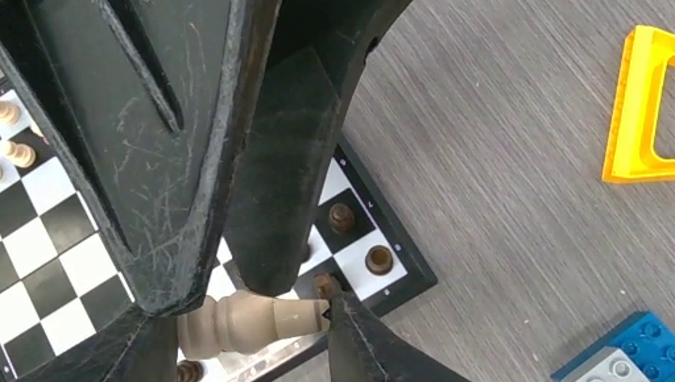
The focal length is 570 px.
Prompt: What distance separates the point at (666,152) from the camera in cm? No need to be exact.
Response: 38 cm.

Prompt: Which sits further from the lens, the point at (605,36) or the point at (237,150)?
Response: The point at (605,36).

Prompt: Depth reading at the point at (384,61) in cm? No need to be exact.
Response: 40 cm.

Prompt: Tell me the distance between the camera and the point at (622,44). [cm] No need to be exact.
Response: 39 cm.

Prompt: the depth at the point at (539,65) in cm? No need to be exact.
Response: 39 cm.

